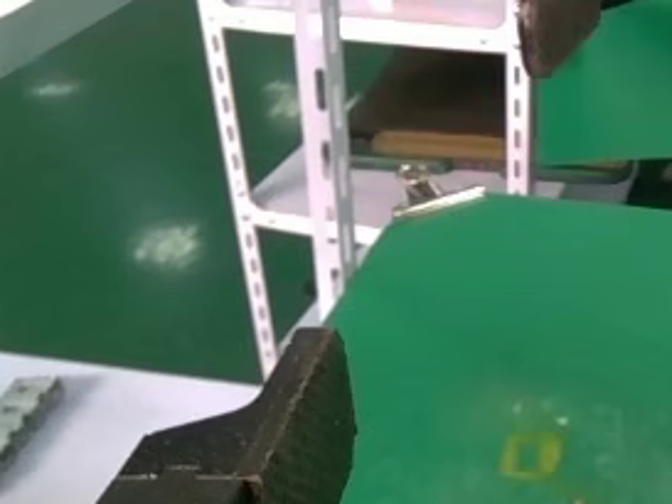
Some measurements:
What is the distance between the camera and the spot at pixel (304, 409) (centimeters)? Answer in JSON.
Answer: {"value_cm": 14.0}
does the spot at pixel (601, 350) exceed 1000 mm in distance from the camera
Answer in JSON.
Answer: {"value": false}
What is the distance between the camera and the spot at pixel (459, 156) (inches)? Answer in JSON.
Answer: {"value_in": 70.6}
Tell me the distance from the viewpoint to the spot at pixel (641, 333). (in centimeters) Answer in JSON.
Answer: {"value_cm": 66.5}
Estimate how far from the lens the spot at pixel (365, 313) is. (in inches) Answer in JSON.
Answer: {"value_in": 27.9}
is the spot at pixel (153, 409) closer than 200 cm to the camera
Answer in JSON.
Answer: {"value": true}
